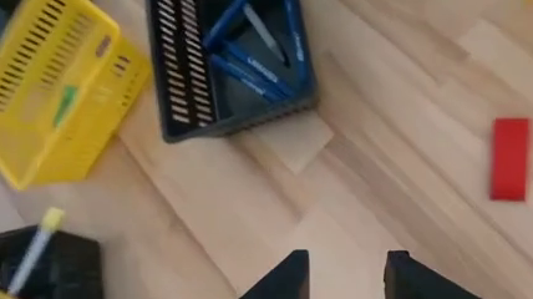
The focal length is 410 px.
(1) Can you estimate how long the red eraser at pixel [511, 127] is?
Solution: Roughly 4.9 cm
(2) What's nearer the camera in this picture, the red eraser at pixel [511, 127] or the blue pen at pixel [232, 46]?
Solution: The red eraser
